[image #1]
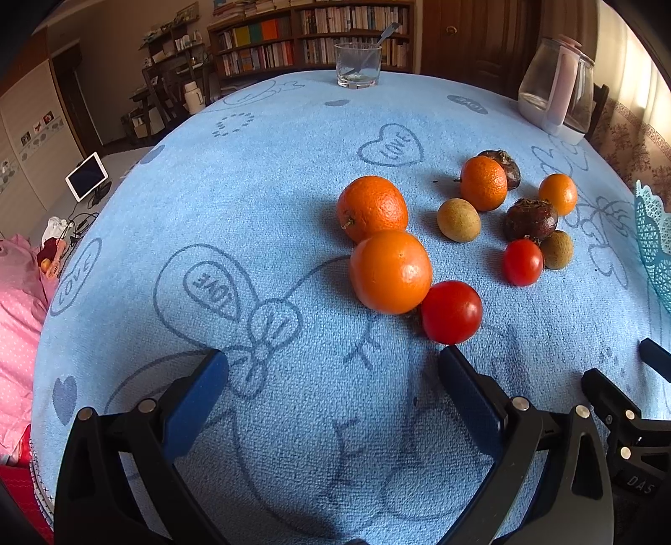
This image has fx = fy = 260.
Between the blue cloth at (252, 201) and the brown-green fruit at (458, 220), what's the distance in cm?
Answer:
Looks like 13.6 centimeters.
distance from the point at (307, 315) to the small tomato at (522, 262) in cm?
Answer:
~12.0 centimeters
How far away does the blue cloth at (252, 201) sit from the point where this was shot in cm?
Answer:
I'd say 17.2 centimeters.
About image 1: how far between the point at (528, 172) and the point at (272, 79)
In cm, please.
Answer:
Straight line: 46.0 centimeters.
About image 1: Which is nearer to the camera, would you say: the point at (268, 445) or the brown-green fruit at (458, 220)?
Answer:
The point at (268, 445), it seems.
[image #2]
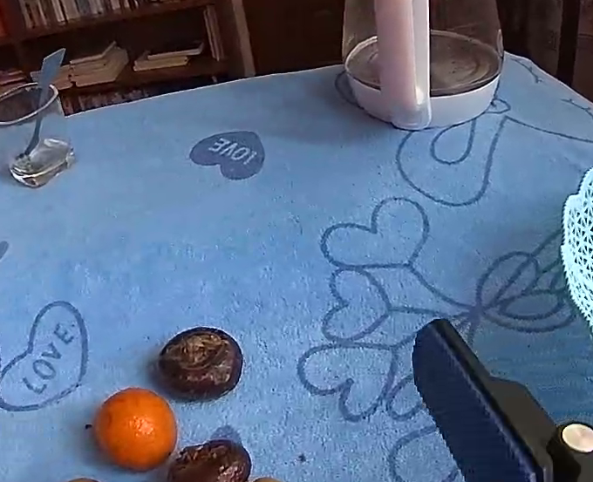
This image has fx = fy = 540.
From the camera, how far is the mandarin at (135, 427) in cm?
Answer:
Estimated at 22.2 centimeters.
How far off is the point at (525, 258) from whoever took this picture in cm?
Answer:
The camera is 31.7 centimeters from the point at (525, 258).
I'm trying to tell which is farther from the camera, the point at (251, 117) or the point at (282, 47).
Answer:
That's the point at (282, 47).
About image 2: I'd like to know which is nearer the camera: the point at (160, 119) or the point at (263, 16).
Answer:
the point at (160, 119)
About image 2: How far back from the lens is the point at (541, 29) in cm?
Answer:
Estimated at 115.3 centimeters.
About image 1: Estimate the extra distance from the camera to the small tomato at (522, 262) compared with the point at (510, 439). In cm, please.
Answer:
My estimate is 6.5 centimeters.
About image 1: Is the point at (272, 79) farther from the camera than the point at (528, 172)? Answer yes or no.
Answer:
Yes
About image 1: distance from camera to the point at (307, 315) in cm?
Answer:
12.2 centimeters.
